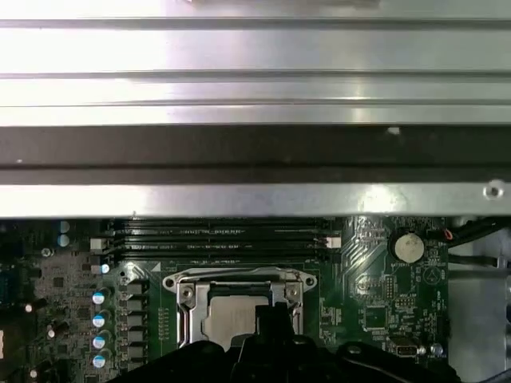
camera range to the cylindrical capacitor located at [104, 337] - 204 millimeters
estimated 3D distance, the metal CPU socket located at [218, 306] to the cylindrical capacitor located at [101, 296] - 75 millimeters
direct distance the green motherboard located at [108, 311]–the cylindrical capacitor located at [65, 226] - 64 millimeters
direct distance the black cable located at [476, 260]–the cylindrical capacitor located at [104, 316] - 265 millimeters
